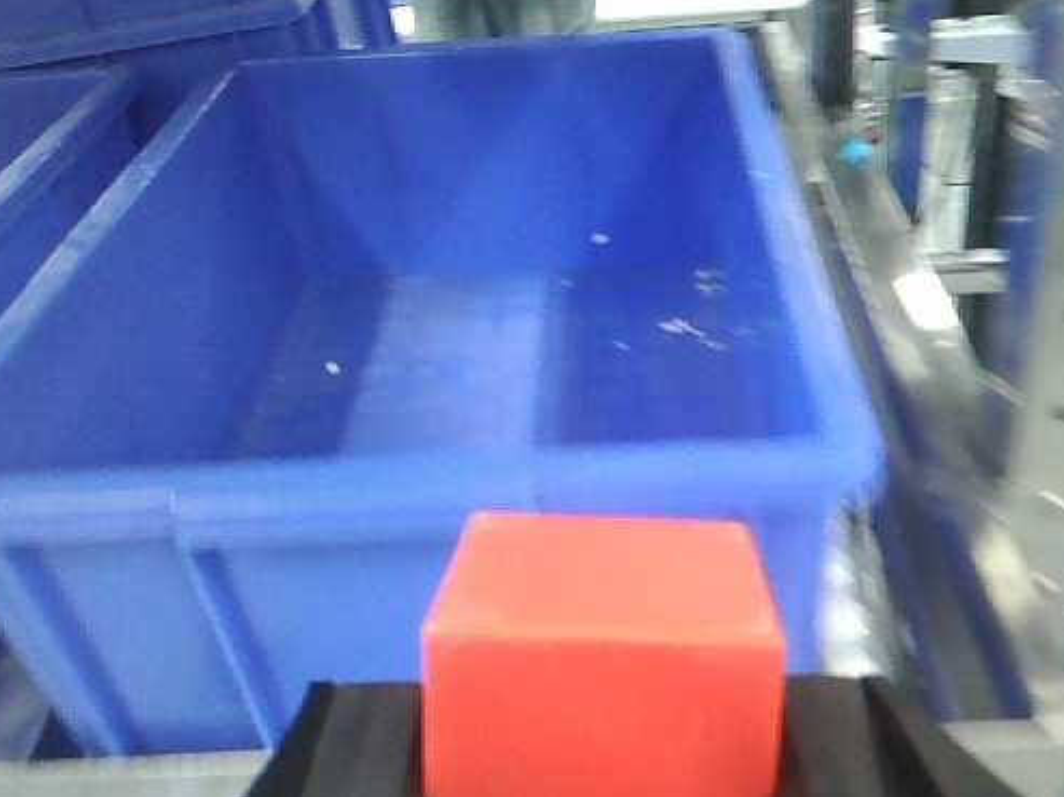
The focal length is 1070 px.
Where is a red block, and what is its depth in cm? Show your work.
Pixel: (607, 655)
Opposite edges: (423, 723), (781, 736)
Apparent size = sqrt((781 - 423)**2 + (736 - 723)**2) = 358 px
Physical size ~ 3.4 cm
Distance from the camera = focal length * physical size / apparent size = 1070 * 3.4 / 358 = 10.2 cm
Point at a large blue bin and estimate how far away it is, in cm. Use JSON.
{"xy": [402, 292], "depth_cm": 78.8}
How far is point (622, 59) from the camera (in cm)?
71.2
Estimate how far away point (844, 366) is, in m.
0.390
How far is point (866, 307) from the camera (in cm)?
72.3
